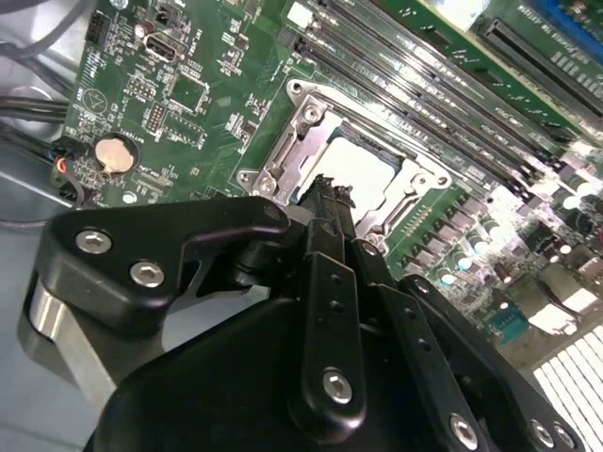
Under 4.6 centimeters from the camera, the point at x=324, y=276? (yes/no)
No.
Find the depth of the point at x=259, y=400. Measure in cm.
6.2
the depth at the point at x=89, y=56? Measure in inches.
7.0
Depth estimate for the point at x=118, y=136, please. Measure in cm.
19.6
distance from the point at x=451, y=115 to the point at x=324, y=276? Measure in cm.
13.5
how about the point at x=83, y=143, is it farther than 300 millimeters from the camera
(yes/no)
No.
